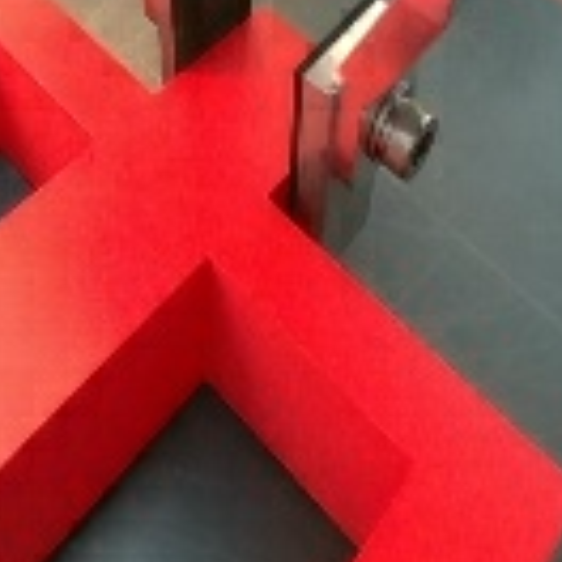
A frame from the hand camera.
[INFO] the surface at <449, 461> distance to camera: 10.9cm
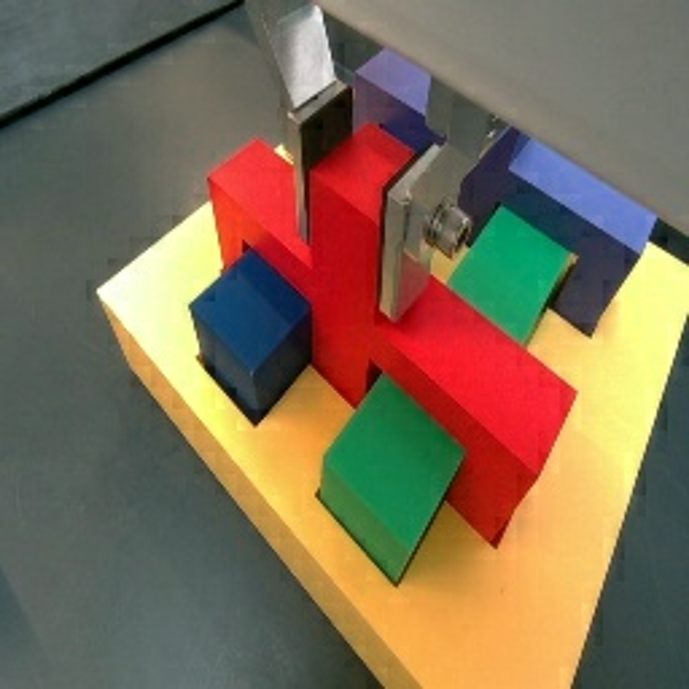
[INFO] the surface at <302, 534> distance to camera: 15.7cm
